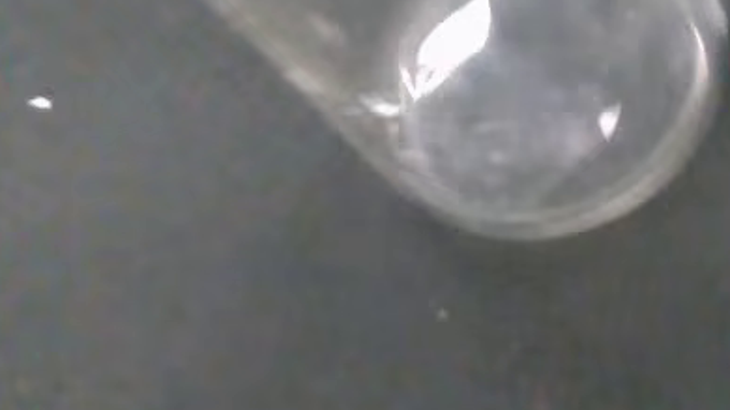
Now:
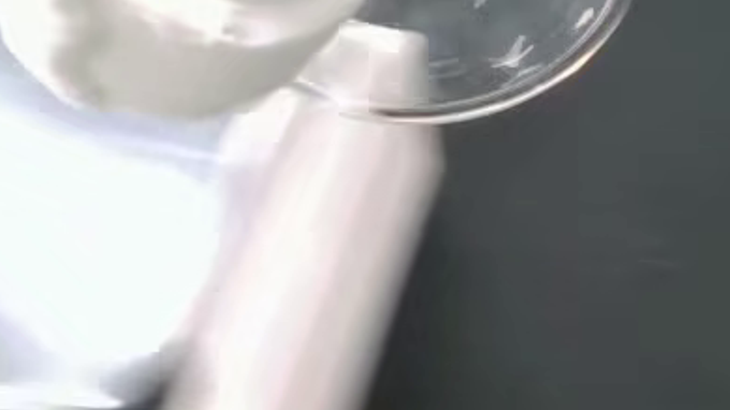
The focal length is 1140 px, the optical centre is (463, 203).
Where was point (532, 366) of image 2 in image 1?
out of view
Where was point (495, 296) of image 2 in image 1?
out of view
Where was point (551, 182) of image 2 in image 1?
out of view
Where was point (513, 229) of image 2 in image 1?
out of view
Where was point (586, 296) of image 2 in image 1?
out of view
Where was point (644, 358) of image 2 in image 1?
out of view
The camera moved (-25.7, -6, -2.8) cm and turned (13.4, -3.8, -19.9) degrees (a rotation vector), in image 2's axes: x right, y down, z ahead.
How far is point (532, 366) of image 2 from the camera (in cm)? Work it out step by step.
Same point in image 1: out of view, so can't triangulate
Estimated depth ~ 29.3 cm
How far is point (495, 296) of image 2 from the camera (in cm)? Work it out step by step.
Same point in image 1: out of view, so can't triangulate
Estimated depth ~ 31.0 cm
